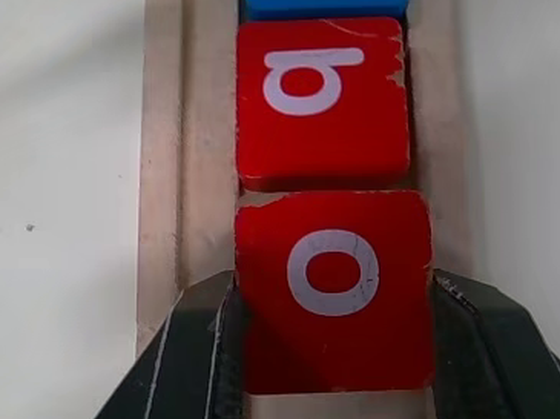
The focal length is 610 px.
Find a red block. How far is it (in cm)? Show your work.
Pixel: (335, 266)
Edge pixels: (331, 193), (338, 390)
Size in pixels = sqrt((338 - 331)^2 + (390 - 193)^2) = 197 px
Actual size ≈ 3.1 cm
Depth = focal length * actual size / size in pixels = 610 * 3.1 / 197 = 9.6 cm
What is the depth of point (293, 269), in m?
0.096
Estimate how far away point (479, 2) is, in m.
0.138
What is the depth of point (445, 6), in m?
0.130
